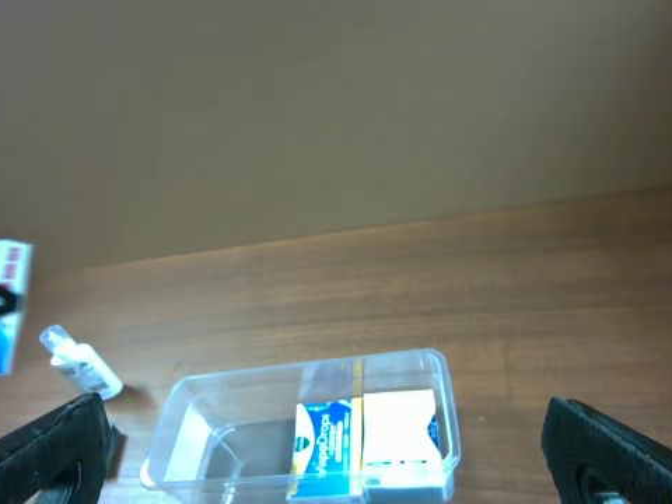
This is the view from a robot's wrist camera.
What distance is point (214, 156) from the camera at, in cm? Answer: 78.6
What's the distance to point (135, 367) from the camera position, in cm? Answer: 72.2
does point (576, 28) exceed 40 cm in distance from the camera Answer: Yes.
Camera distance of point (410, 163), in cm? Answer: 75.6
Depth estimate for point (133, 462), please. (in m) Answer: 0.584
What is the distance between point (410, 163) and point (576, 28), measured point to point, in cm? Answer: 29.3
